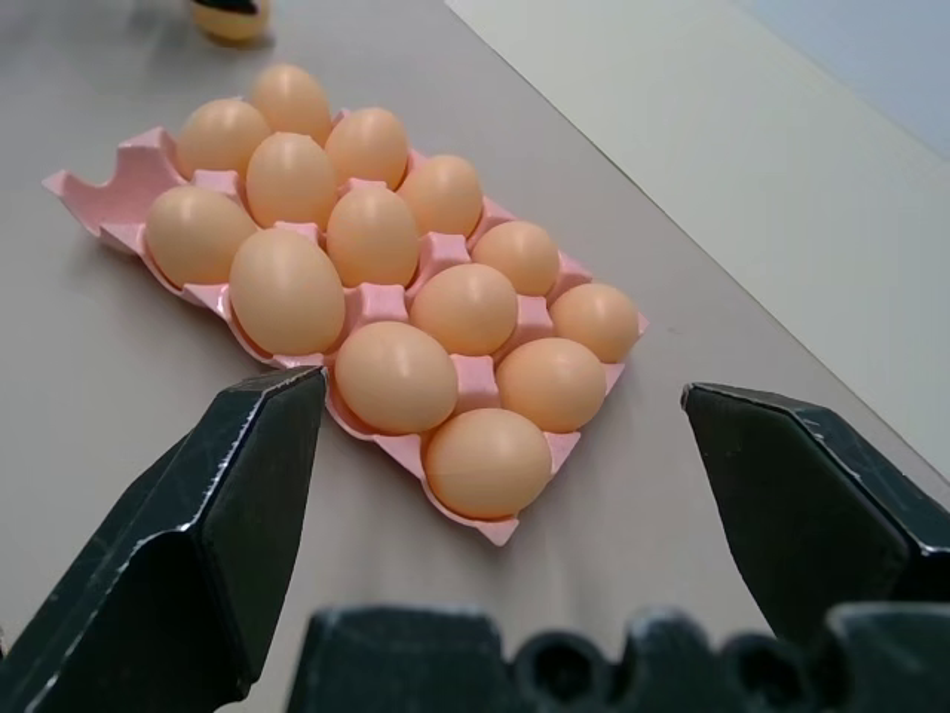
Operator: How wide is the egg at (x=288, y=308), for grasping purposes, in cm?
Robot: 3.8
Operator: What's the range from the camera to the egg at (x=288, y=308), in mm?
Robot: 202
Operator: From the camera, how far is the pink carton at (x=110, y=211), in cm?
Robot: 24.0
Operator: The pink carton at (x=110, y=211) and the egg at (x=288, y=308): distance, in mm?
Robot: 103
